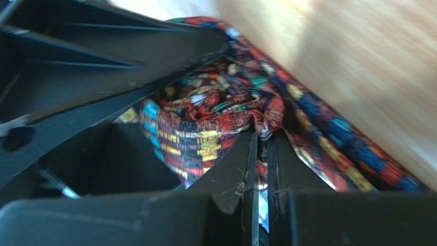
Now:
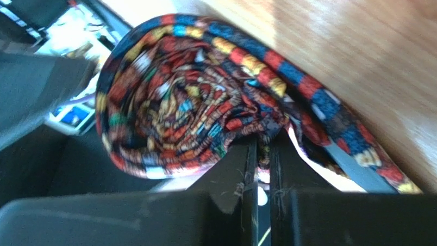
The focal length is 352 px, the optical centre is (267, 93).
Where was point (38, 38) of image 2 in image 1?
hidden
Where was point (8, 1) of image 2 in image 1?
out of view
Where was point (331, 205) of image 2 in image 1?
on the gripper
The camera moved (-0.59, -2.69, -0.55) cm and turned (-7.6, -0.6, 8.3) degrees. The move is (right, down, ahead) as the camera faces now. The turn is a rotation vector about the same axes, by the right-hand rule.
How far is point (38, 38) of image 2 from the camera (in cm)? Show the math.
In image 1: hidden, so can't triangulate
Estimated depth ~ 48.5 cm
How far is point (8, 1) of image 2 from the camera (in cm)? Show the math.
In image 1: out of view, so can't triangulate
Estimated depth ~ 46.4 cm
